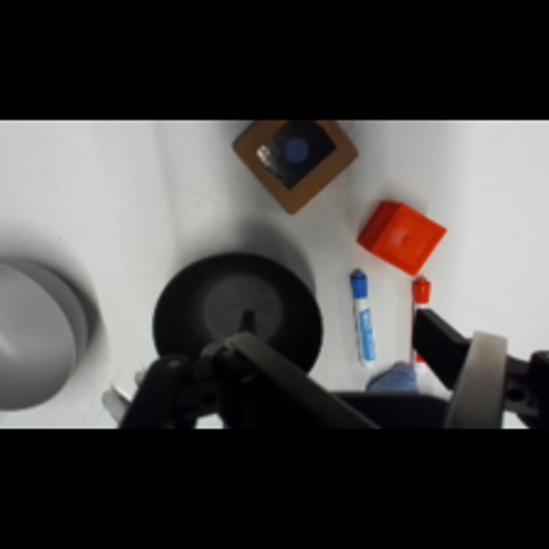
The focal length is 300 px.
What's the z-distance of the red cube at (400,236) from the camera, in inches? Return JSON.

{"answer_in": 11.3}

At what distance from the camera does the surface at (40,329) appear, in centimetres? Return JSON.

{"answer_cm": 36.3}

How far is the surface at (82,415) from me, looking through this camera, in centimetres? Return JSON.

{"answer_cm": 39.9}

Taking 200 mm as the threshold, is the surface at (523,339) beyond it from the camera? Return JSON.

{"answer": true}

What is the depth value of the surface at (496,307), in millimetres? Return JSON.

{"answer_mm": 360}

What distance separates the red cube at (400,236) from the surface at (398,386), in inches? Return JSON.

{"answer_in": 7.5}

